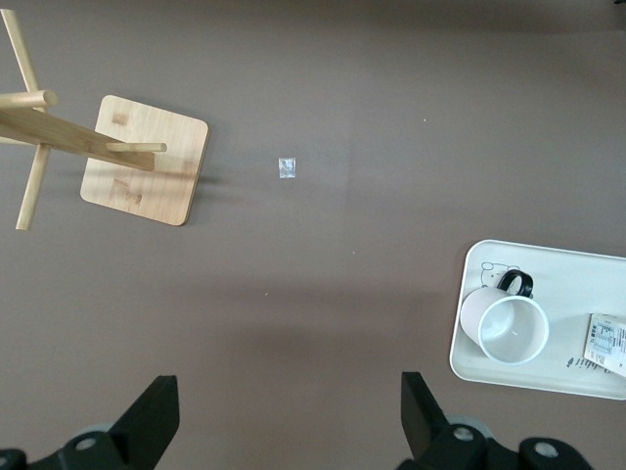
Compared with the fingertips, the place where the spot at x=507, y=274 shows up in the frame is higher.
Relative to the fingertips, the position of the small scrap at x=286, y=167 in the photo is higher.
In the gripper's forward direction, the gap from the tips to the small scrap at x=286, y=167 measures 41.5 cm.
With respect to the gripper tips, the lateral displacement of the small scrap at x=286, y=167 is 3.5 cm left.
